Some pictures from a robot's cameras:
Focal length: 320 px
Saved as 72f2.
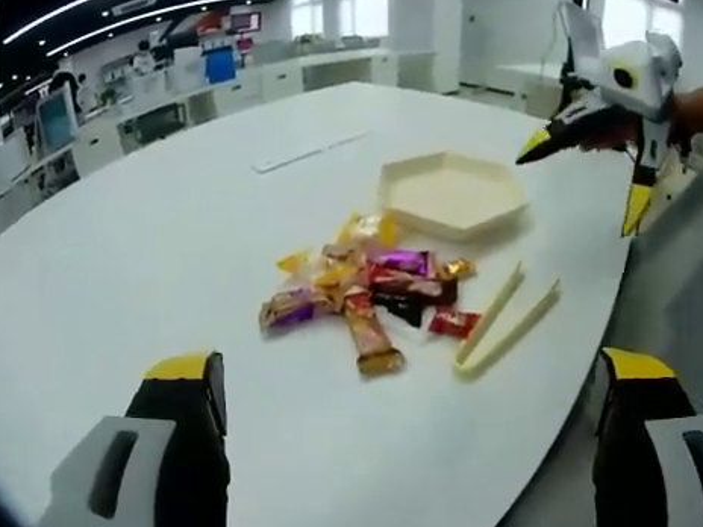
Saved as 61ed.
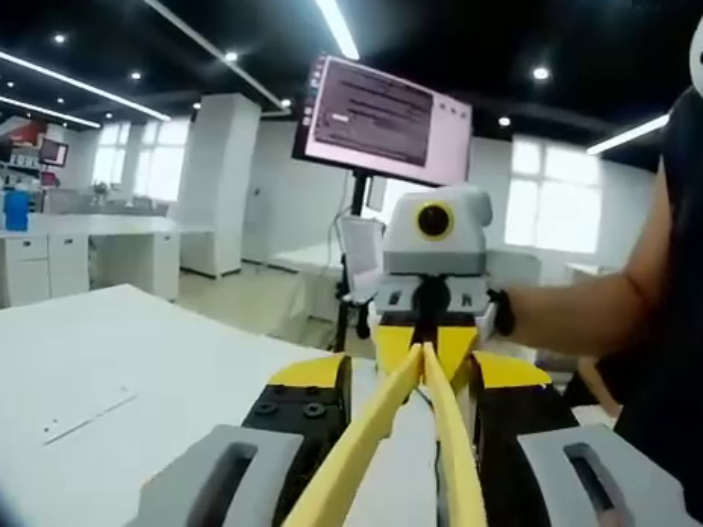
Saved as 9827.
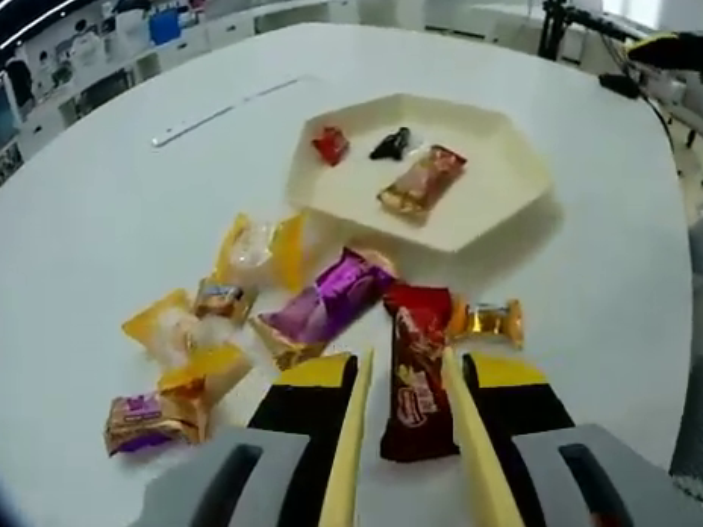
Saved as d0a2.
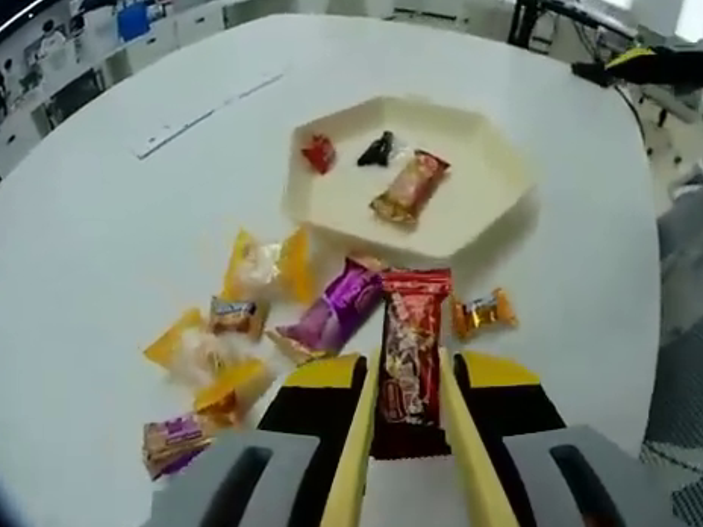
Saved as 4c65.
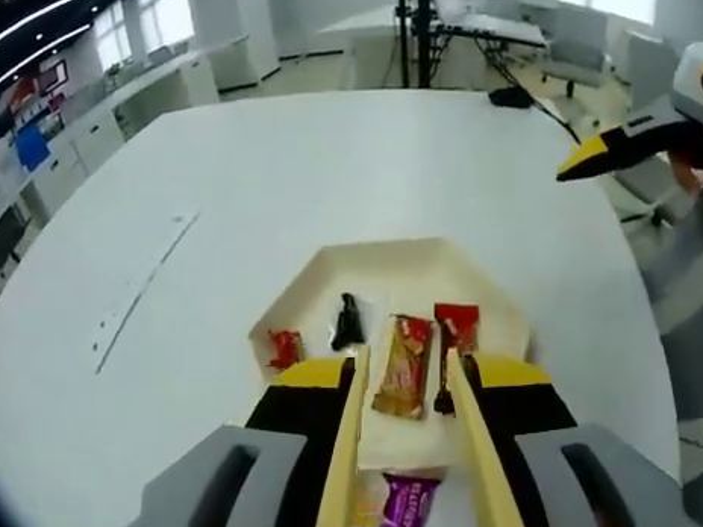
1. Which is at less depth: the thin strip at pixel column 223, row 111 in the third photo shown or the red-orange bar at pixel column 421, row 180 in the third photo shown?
Going with the red-orange bar.
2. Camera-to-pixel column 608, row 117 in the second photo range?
Around 2.901 m.
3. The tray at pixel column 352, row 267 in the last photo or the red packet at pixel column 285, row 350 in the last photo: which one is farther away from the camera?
My answer is the tray.
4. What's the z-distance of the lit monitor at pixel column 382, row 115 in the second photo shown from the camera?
0.904 m or so.
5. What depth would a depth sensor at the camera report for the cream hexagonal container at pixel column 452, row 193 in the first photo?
Its depth is about 0.442 m.
